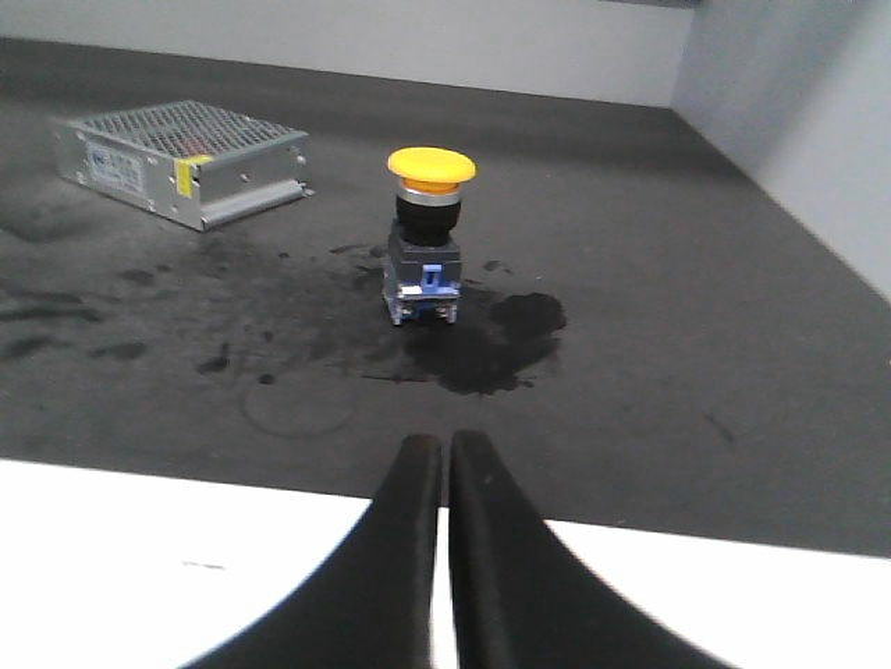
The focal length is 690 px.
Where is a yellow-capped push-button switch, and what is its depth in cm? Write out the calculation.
Position in the image: (428, 170)
Edge pixels: (390, 170), (475, 170)
Apparent span = 475 - 390 = 85 px
Real span: about 3.8 cm
Depth = focal length * real span / apparent span = 690 * 3.8 / 85 = 30.8 cm
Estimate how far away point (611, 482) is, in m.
0.244
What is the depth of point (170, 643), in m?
0.153
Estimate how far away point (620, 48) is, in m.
0.842
